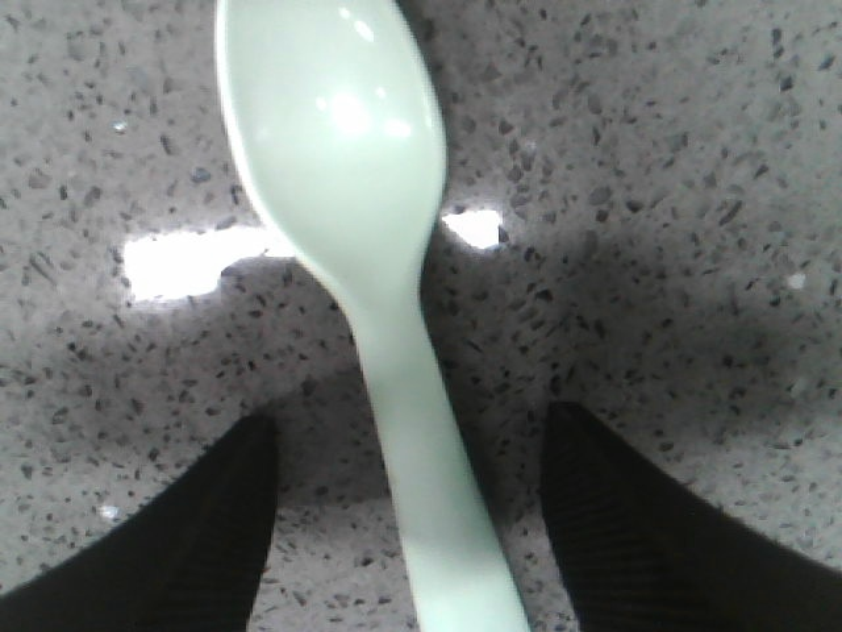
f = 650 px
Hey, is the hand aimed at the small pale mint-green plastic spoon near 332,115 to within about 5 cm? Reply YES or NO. NO.
